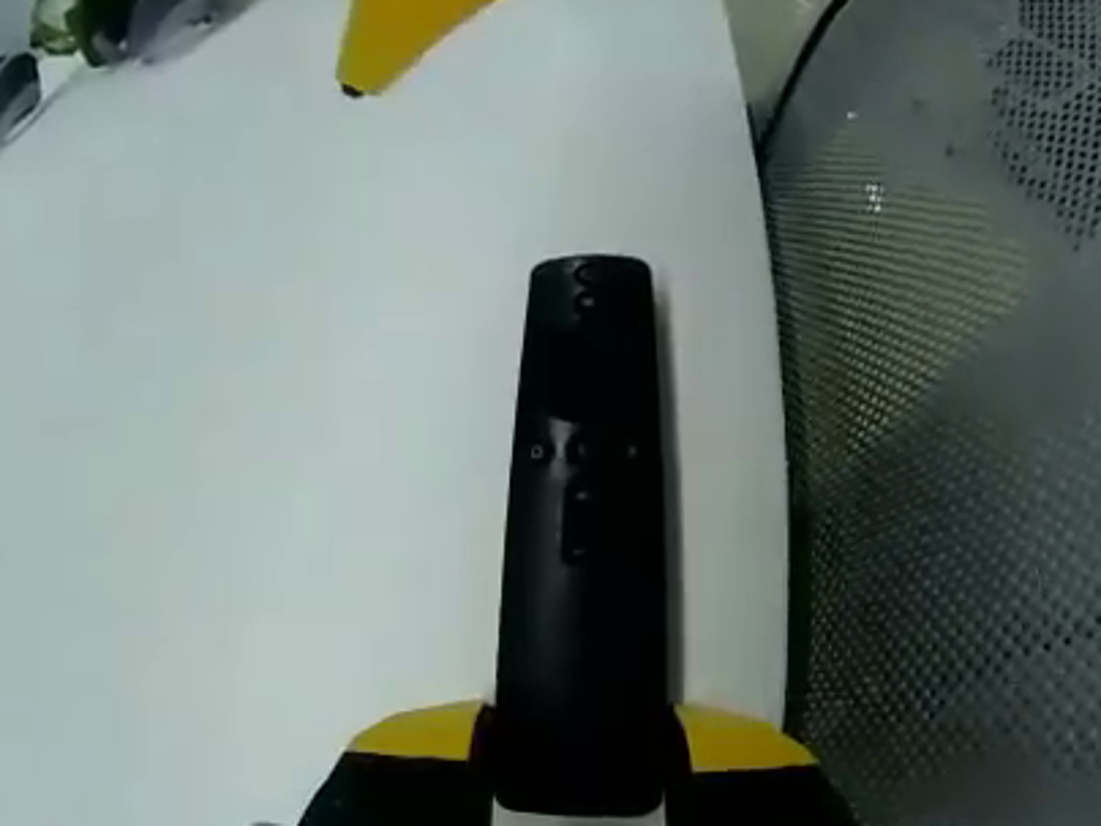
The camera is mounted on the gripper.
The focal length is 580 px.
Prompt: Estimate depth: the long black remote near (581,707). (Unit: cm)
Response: Estimated at 10.3 centimeters.

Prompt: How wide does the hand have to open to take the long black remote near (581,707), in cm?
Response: It's about 3.4 centimeters across.

